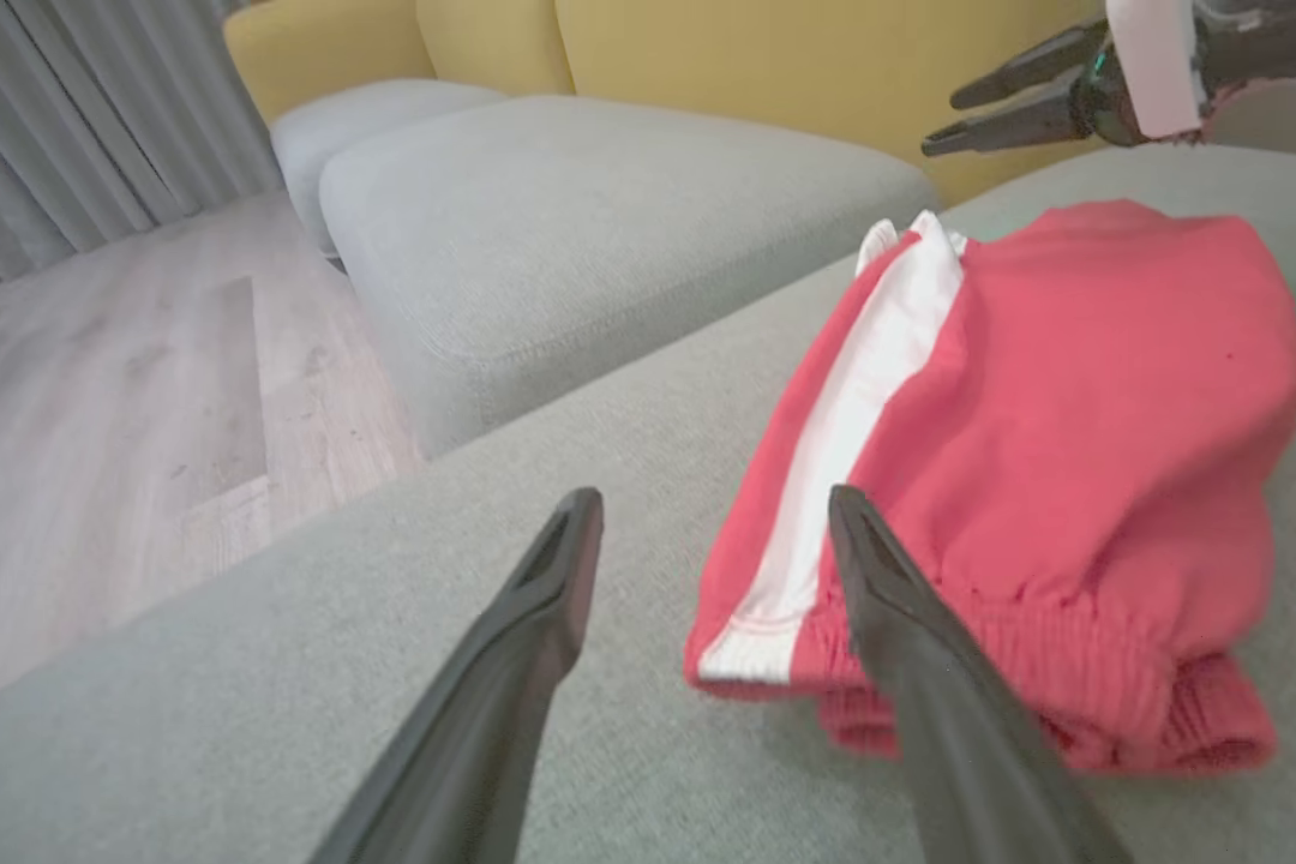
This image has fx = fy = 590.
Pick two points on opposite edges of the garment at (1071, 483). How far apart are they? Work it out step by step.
Real size ≈ 13.2 cm
Edge pixels: (753, 458), (1262, 498)
Size in pixels = √((1262 − 753)² + (498 − 458)²) = 511 px
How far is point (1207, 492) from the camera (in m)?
0.135
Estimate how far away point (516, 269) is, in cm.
50.3
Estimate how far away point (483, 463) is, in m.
0.279
